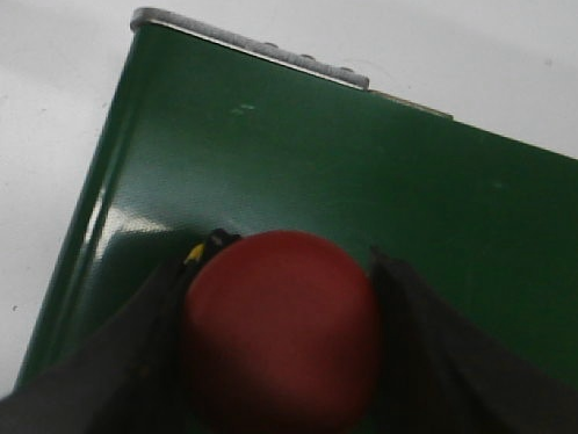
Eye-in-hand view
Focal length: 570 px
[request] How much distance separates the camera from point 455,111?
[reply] Approx. 27.4 centimeters
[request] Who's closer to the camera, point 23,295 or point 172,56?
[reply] Point 172,56
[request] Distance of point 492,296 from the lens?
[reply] Approx. 19.6 centimeters
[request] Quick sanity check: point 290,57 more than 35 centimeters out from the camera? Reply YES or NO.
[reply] NO
